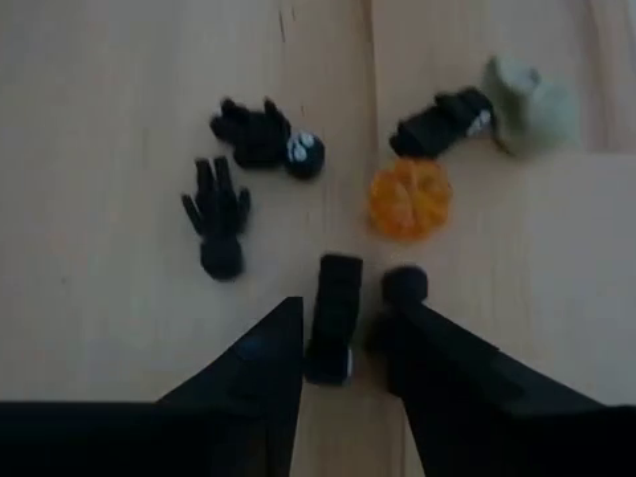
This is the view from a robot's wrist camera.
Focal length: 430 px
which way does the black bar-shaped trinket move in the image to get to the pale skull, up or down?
Up

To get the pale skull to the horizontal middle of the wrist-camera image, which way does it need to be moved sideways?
Left

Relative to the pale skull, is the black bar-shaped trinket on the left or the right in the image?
Left

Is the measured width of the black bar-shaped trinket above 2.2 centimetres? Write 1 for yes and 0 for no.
0

